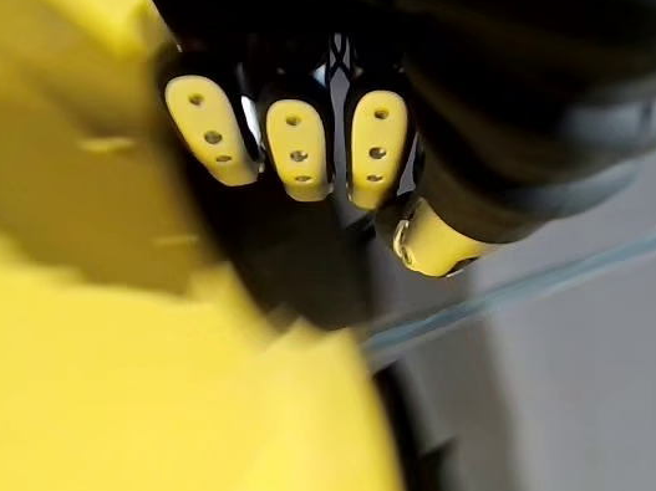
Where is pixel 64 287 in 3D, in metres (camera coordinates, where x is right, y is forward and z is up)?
(-0.061, 0.092, -0.010)

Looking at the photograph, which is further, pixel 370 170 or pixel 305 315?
pixel 305 315

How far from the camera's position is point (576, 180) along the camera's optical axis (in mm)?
53

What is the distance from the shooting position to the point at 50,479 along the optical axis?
7.0 cm

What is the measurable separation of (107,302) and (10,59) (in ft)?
0.21

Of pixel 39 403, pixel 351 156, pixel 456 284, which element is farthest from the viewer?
pixel 456 284

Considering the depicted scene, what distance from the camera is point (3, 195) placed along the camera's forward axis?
8.7 cm

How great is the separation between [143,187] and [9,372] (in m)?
0.06

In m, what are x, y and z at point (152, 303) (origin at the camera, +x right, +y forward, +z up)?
(-0.055, 0.124, -0.019)

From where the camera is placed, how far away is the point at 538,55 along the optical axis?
44 mm

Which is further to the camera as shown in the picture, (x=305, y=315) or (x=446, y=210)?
(x=305, y=315)

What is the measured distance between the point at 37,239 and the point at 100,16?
8.4 centimetres

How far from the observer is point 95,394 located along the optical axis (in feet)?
0.31

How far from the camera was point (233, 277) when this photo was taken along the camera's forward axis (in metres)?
0.15

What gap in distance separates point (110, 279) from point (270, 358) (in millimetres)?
79

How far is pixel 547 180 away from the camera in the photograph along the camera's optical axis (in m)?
0.06

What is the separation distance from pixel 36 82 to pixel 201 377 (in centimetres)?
9.7

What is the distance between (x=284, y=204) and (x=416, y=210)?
0.06 m

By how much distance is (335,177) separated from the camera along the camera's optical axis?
5.02 inches

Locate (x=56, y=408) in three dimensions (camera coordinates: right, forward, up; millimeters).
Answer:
(-54, 79, -33)

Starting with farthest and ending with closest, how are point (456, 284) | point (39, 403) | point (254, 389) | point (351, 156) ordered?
1. point (456, 284)
2. point (254, 389)
3. point (351, 156)
4. point (39, 403)

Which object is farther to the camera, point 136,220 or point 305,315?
point 305,315

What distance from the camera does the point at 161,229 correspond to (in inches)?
4.80
